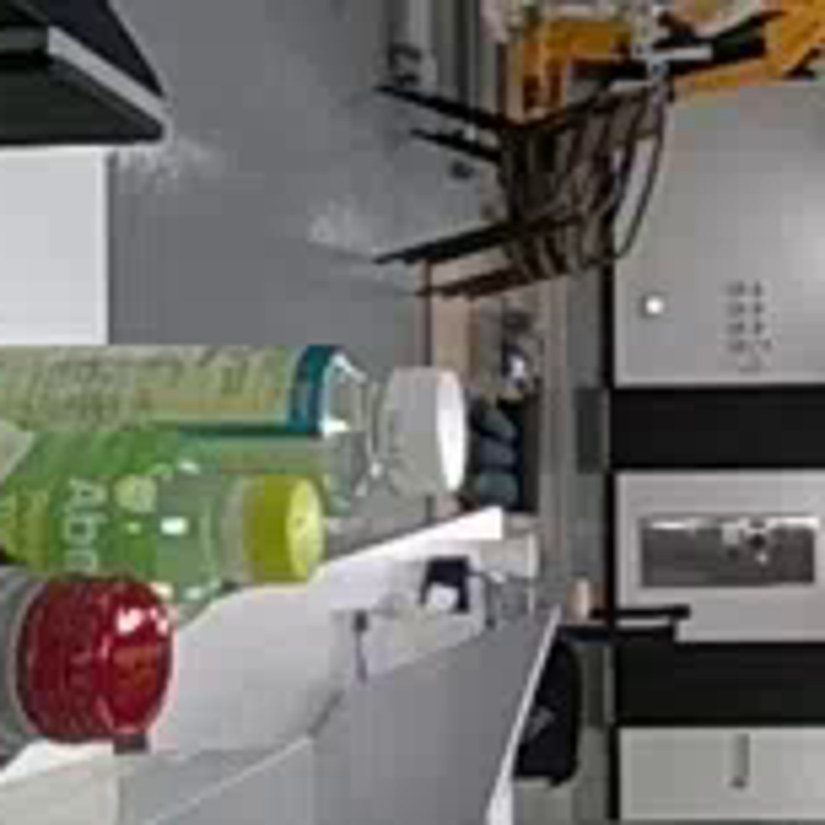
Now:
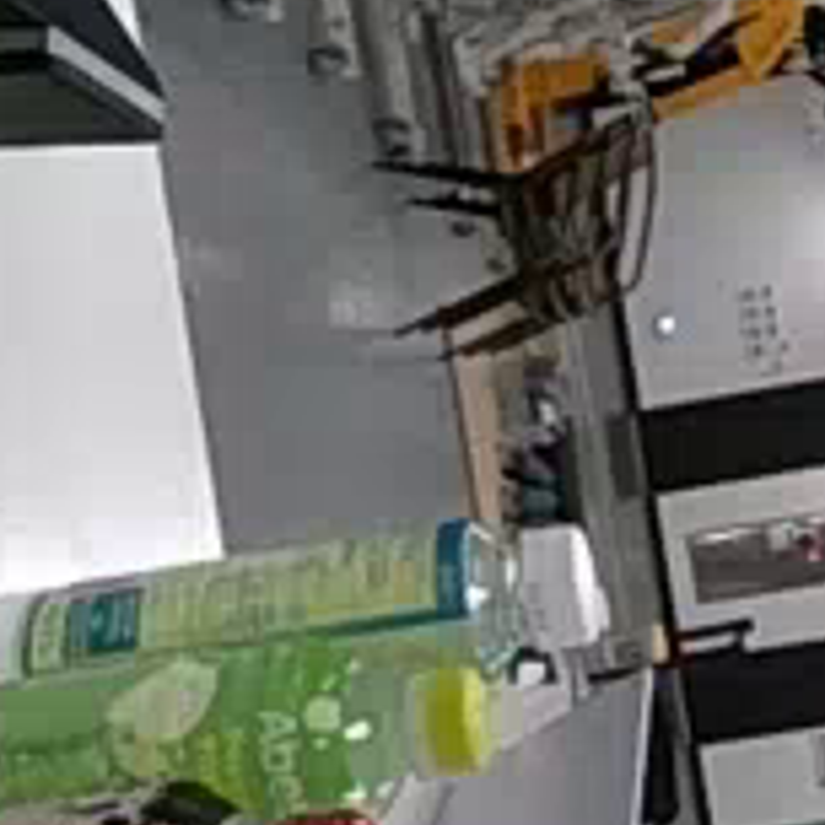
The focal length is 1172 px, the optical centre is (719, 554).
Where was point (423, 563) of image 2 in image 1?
[282, 377]
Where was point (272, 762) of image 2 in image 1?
[72, 532]
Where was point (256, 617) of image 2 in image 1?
[97, 403]
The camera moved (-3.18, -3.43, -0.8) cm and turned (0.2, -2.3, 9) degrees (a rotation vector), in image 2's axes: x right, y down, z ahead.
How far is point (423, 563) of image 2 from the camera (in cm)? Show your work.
Same point in image 1: (282, 377)
Lens distortion: small
Without the rotation = (282, 377) rotated by (-0.2, 2.3, -9) degrees = (313, 450)
Shift in y = 450 − 563 = -113 px
Pixels from centre = 450 − 554 = -104 px
Depth = (focal length × move down − pixels from centre × move ahead) ÷ shift = (1172 × (-3.43) − (-104) × (-0.8)) ÷ (-113) = (-4019.96 − 83.2) ÷ (-113) = -4103.16 ÷ (-113) = 36.3 cm
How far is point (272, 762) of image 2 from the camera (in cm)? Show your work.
Same point in image 1: (72, 532)
Lens distortion: small
Without the rotation = (72, 532) rotated by (-0.2, 2.3, -9) degrees = (137, 632)
Shift in x = 137 − 272 = -135 px
Pixels from centre = 137 − 719 = -582 px
Depth = (focal length × move right − pixels from centre × move ahead) ÷ shift = (1172 × (-3.18) − (-582) × (-0.8)) ÷ (-135) = (-3726.96 − 465.6) ÷ (-135) = -4192.56 ÷ (-135) = 31.1 cm
